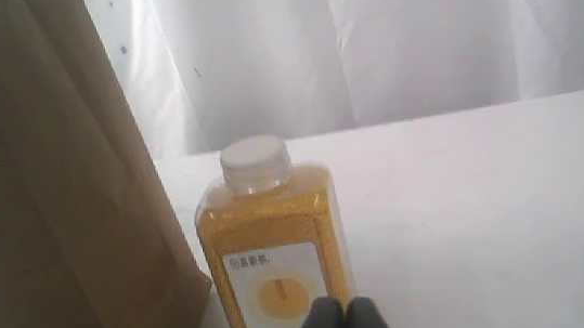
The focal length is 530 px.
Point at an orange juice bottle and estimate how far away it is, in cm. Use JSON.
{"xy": [271, 247], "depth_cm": 32.9}
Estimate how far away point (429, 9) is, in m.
0.77
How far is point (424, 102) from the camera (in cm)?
83.7
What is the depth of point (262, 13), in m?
0.78
